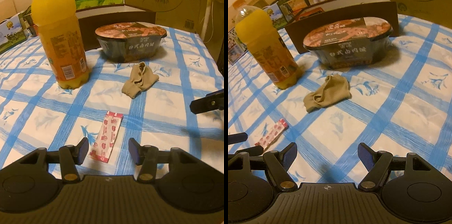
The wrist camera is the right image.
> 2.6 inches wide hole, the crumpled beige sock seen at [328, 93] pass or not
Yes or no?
Yes
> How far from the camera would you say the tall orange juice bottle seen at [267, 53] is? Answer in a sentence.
That's 10.8 inches.
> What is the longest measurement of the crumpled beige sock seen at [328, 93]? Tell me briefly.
4.0 inches.
